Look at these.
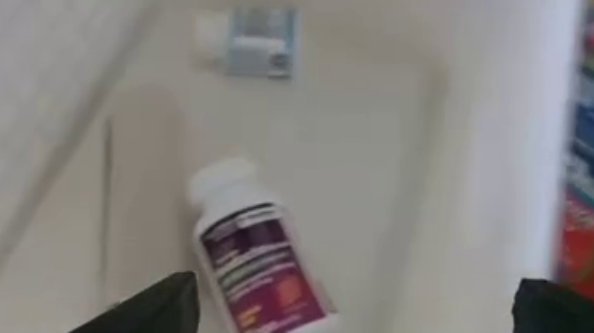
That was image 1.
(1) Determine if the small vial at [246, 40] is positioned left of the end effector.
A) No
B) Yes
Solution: B
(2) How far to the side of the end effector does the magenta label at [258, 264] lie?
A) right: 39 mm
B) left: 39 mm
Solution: B
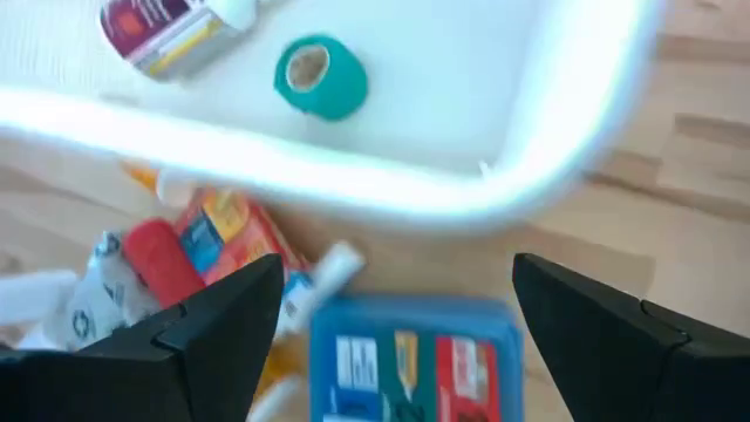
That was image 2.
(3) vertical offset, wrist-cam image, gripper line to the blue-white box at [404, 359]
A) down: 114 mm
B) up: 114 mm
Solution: A
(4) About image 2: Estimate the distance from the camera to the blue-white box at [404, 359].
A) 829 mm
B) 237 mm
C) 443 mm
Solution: B
